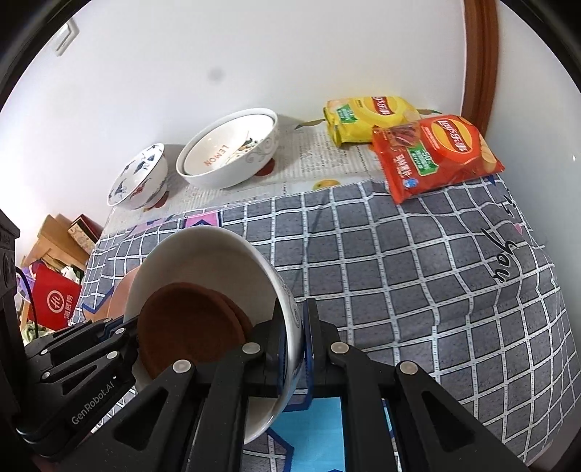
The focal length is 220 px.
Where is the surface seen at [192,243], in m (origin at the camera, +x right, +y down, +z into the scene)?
(-0.063, -0.002, 0.127)

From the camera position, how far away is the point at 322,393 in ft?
0.216

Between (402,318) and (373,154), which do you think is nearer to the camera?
(402,318)

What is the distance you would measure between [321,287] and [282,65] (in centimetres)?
39.0

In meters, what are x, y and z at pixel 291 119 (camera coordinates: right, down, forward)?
(-0.007, -0.268, 0.416)

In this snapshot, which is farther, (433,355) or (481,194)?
(481,194)

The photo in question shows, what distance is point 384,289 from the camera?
219 millimetres

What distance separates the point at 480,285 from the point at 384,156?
0.197 meters

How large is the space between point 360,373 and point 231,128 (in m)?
0.464

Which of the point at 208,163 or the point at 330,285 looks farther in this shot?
the point at 208,163

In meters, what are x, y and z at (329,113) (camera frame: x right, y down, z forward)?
(0.059, -0.233, 0.336)

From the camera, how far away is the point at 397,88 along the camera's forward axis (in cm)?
34.2

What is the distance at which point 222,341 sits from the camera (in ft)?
0.363

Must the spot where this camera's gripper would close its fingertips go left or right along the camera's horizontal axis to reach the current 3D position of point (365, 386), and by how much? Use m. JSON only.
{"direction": "right", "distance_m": 0.021}

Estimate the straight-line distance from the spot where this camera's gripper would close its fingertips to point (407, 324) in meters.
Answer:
0.128

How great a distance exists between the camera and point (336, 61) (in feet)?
0.999

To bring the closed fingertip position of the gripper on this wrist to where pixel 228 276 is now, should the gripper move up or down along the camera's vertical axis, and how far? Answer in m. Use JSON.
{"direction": "up", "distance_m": 0.019}

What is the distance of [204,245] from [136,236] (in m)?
0.338

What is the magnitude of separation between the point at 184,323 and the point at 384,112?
1.297 ft

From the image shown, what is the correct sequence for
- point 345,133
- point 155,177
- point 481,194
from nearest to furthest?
point 481,194
point 345,133
point 155,177

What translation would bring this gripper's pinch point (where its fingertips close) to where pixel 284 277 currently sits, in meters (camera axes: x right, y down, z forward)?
(-0.013, -0.002, 0.126)

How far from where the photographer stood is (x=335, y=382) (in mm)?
66

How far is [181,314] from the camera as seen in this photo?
116 millimetres

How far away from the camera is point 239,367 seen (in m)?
0.067

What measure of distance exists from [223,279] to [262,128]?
0.346m

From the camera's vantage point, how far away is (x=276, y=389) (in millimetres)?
65

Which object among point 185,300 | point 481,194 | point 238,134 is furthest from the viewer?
point 238,134
